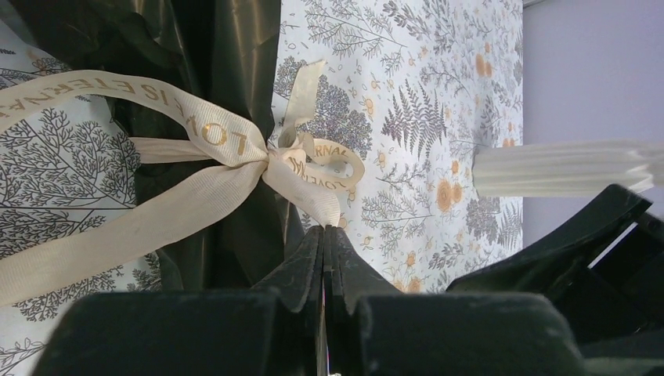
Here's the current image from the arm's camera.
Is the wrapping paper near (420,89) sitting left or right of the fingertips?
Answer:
Right.
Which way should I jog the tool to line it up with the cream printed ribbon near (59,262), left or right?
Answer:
Left.
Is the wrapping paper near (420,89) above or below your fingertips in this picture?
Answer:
Above.
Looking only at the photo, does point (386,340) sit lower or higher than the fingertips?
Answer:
Lower.
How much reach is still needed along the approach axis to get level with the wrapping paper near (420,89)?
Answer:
Approx. 11.8 in.
